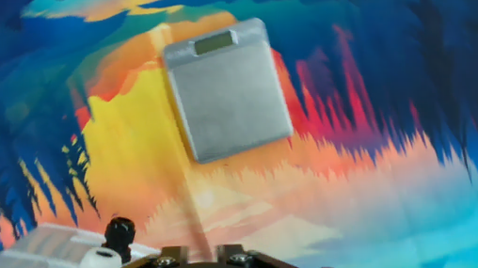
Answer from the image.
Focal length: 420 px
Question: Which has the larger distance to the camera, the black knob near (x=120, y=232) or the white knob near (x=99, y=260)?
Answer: black knob

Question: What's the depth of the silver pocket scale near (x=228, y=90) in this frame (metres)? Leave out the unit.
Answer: 0.442

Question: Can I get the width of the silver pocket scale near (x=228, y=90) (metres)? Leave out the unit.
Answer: 0.110

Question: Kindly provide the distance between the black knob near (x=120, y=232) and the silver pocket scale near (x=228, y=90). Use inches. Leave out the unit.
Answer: 7.1

